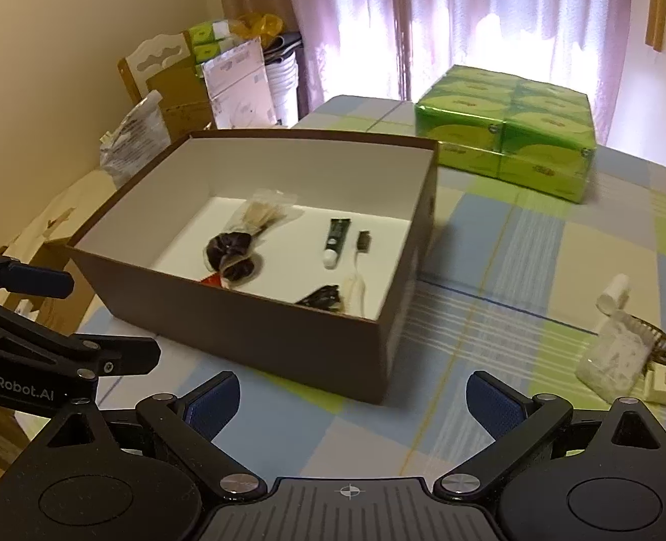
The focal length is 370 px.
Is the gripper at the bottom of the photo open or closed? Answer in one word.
Open
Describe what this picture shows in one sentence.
A robot gripper faces a table with a checked cloth, on which sit an open brown box holding a toothbrush, a small tube and other small items, a stack of green packs, and a few loose objects on the right.
How far is the small white tube located at 613,292 from me, looking through this camera, in centimeters? Digits only.
30.9
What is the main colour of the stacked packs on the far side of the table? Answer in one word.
Green
What's the straight distance from pixel 464,156 over to the small white tube located at 613,292, in centimeters? Digits only.
28.0
